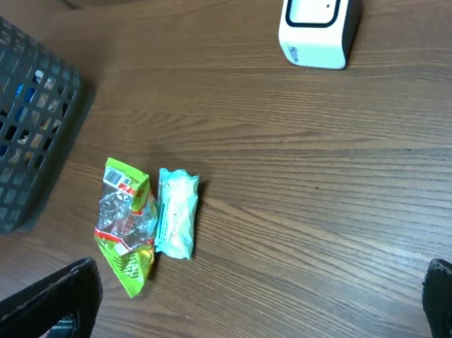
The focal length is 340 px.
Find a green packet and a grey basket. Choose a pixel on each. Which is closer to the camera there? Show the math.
Green packet: at (124, 231), depth ≈ 46.9 cm
Grey basket: at (11, 95), depth ≈ 55.5 cm
Compare the depths: 46.9 < 55.5
Closer to the camera: green packet
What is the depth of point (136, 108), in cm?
62.7
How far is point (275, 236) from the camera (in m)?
0.426
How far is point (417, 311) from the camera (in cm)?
33.3
